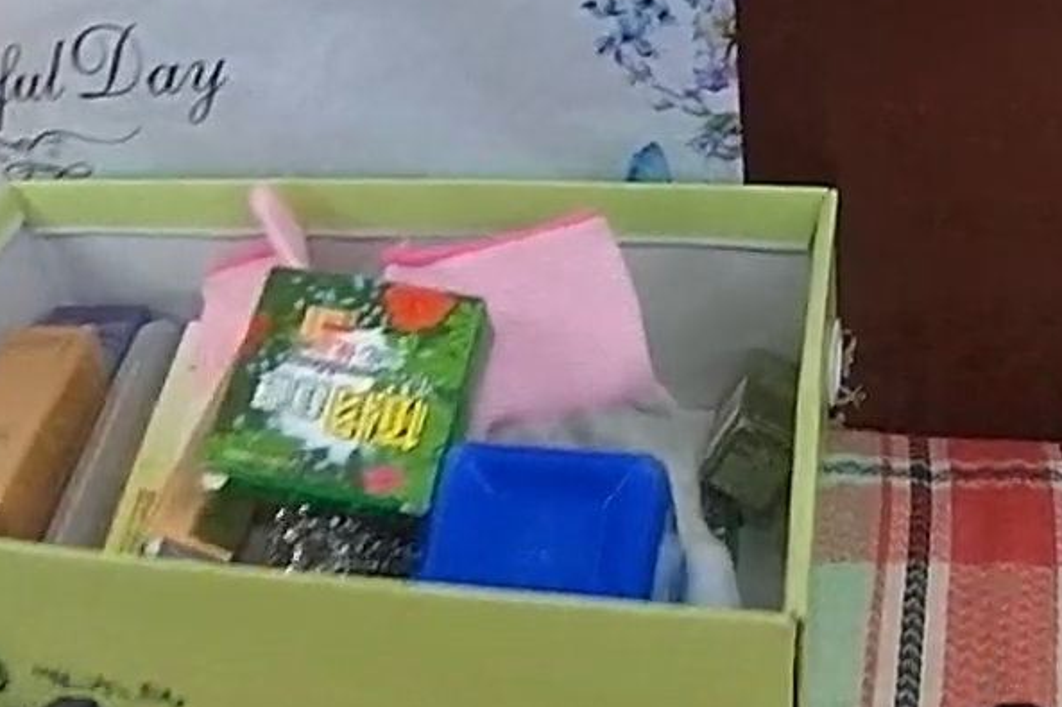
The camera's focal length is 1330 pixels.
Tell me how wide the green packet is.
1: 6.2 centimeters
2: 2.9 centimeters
1
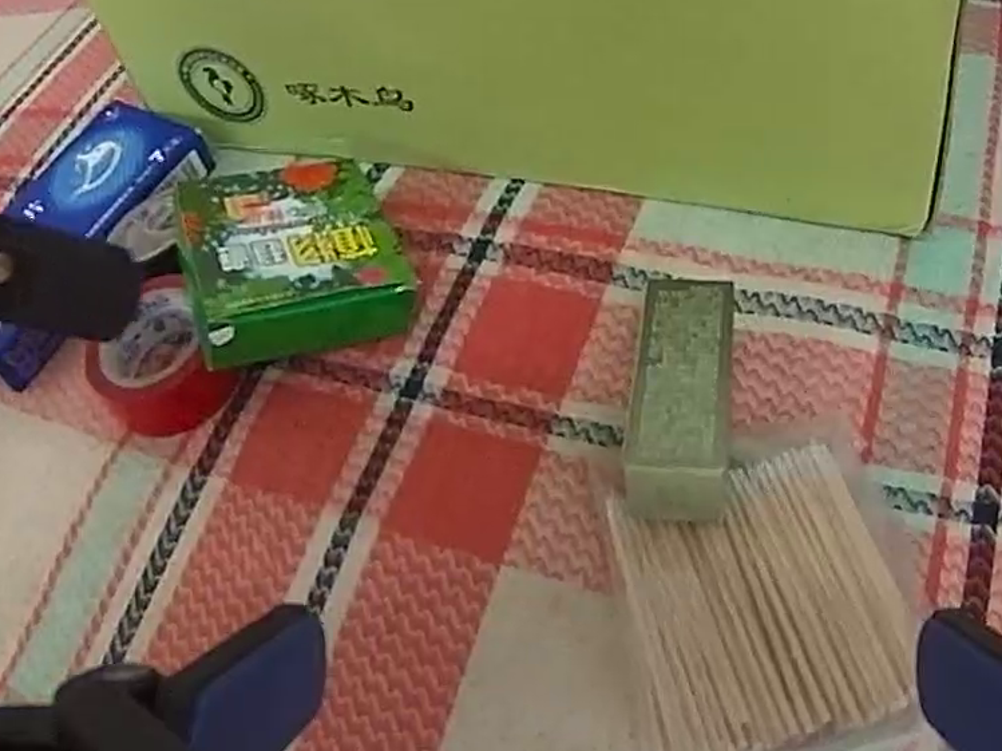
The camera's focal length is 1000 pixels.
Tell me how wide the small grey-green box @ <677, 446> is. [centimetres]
2.3 centimeters
